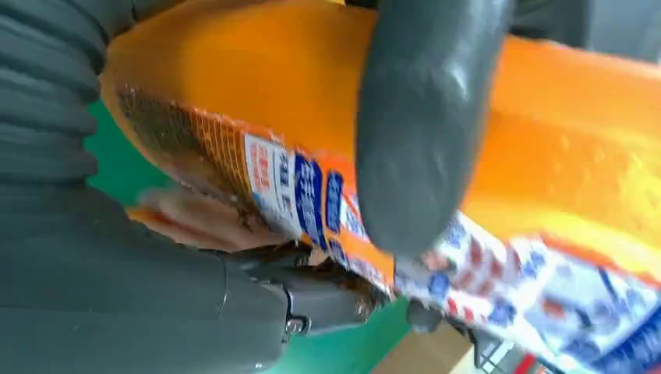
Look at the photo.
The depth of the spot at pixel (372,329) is 57.9 cm.
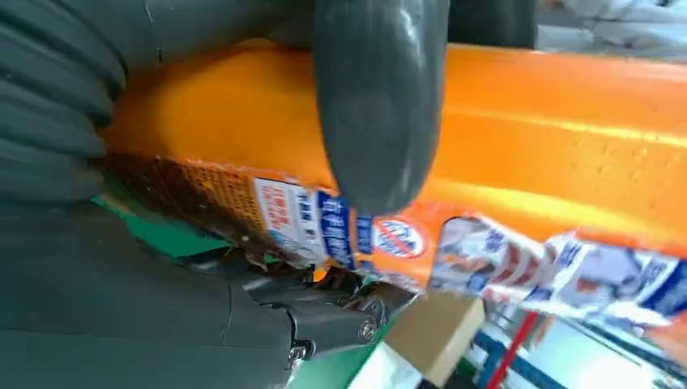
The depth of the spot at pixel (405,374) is 86.8 cm.
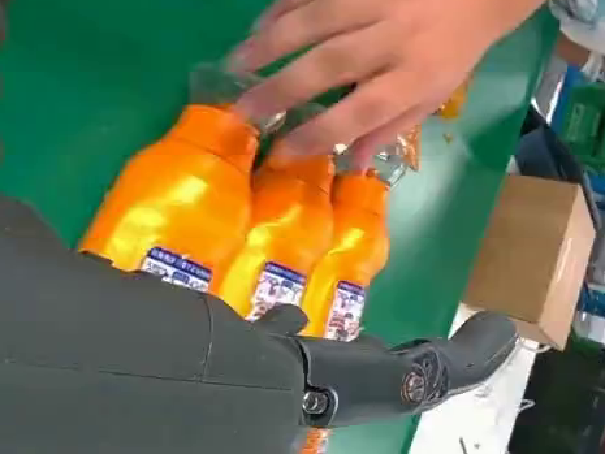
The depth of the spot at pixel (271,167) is 38.6 cm.
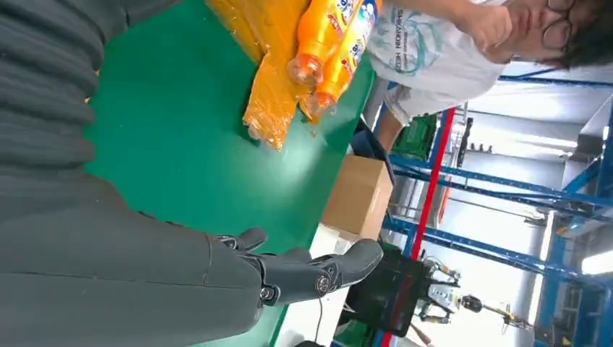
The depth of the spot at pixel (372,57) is 93.3 cm.
